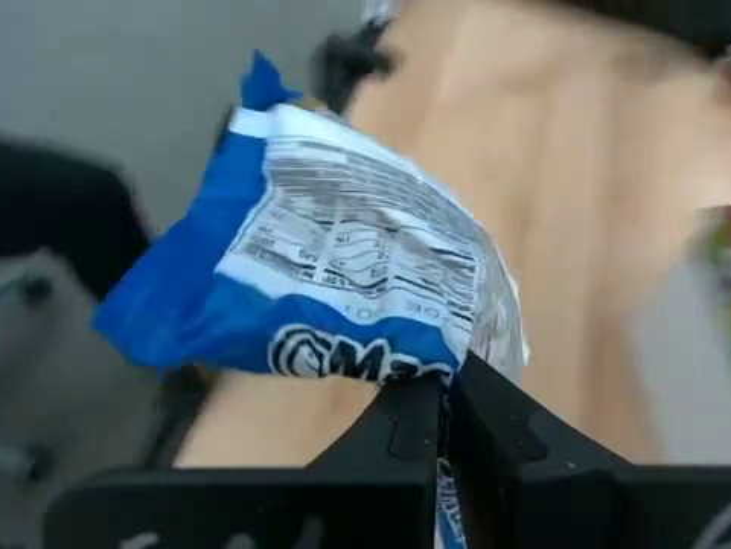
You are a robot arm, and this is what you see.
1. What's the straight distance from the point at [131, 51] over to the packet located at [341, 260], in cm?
169.8 cm
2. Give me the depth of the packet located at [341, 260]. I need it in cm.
10.1 cm
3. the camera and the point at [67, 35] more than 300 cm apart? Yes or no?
No
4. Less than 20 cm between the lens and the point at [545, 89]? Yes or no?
No
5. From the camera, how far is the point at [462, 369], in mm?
89 mm
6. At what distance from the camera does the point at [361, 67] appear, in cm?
38.8 cm
